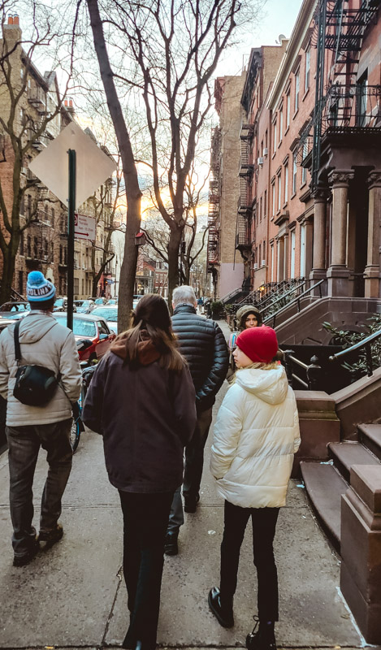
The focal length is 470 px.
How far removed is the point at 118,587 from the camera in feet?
10.6

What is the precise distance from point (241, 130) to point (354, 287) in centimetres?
3060

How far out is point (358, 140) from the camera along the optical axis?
11922 millimetres

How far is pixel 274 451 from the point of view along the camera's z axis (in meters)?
2.60

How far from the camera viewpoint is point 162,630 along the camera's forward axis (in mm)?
2811

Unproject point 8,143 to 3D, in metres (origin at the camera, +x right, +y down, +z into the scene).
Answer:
(-14.44, -14.41, 37.28)

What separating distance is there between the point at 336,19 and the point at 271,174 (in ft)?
47.2

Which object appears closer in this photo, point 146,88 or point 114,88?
point 114,88

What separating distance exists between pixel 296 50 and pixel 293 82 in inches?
51.5

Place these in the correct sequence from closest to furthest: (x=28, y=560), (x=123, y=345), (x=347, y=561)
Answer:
(x=123, y=345), (x=347, y=561), (x=28, y=560)

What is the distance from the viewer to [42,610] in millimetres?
2979

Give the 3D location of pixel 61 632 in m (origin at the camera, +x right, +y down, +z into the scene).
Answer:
(-0.77, 1.82, 2.79)

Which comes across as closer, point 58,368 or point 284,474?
point 284,474

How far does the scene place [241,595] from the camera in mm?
3168

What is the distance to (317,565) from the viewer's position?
3506 millimetres

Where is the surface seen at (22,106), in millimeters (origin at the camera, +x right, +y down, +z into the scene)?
(-13712, -17852, 38312)

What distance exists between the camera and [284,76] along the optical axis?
78.1 ft

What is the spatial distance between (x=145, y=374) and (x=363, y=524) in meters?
1.56

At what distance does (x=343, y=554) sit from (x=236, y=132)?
48.5 metres

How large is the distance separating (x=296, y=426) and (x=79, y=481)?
10.5ft

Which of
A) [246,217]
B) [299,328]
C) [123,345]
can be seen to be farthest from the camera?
[246,217]

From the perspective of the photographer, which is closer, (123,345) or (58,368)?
(123,345)

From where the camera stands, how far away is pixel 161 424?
2.47 meters
